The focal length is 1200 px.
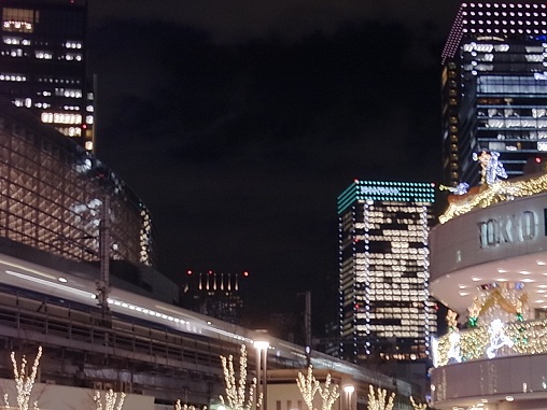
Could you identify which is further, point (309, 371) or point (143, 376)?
point (143, 376)

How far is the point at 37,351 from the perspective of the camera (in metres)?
63.8

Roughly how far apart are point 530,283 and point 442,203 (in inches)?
236

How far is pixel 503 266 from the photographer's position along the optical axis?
35093mm

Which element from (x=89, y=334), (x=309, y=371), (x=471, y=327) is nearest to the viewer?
(x=471, y=327)

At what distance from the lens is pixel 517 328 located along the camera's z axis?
33998 millimetres

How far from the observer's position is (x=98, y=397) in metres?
66.0

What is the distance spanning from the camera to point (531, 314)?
1575 inches

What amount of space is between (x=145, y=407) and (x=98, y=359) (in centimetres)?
695

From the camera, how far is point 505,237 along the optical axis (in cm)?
3406

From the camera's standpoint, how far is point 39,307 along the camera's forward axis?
64.1 m

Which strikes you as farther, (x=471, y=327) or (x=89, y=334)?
(x=89, y=334)

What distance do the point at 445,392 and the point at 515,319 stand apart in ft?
10.3

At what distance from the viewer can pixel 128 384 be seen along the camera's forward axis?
7472cm

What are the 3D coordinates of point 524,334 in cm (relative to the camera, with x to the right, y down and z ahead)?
(713, 366, 3366)

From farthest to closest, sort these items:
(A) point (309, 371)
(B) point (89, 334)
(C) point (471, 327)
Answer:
(B) point (89, 334), (A) point (309, 371), (C) point (471, 327)

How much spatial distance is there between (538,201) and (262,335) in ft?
30.1

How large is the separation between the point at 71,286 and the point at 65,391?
578 centimetres

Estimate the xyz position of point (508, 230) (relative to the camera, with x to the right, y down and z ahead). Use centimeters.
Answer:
(671, 73, 3400)

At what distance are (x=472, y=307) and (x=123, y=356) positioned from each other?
37716 mm

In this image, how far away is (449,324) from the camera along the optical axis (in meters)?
39.4

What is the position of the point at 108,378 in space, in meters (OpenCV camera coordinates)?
(-9.90, 10.42, 72.76)
